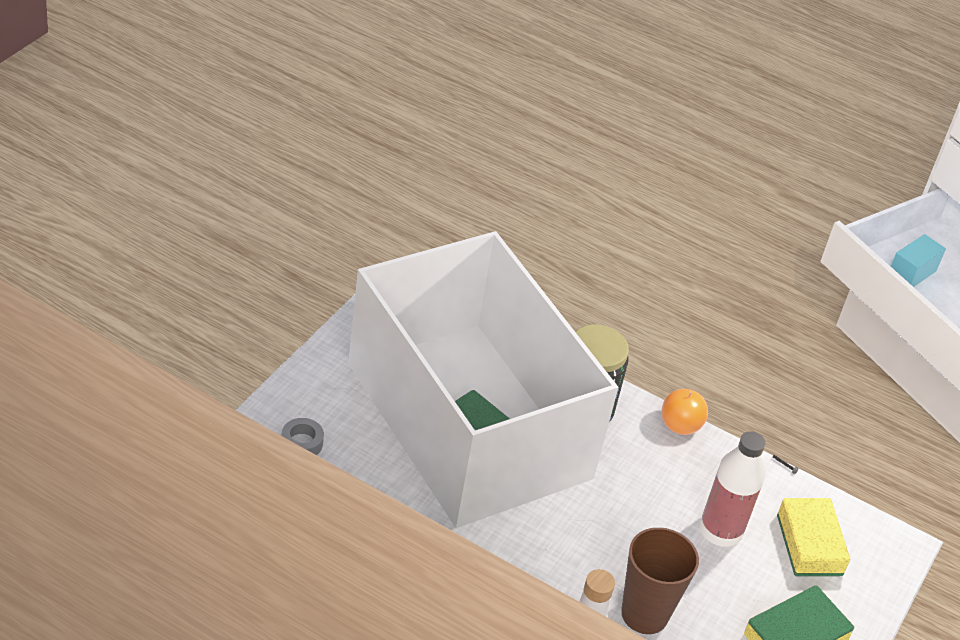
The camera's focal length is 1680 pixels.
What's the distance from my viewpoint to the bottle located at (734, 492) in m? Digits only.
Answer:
2.01
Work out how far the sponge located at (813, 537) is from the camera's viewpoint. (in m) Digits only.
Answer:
2.06
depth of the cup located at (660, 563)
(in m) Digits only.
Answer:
1.97
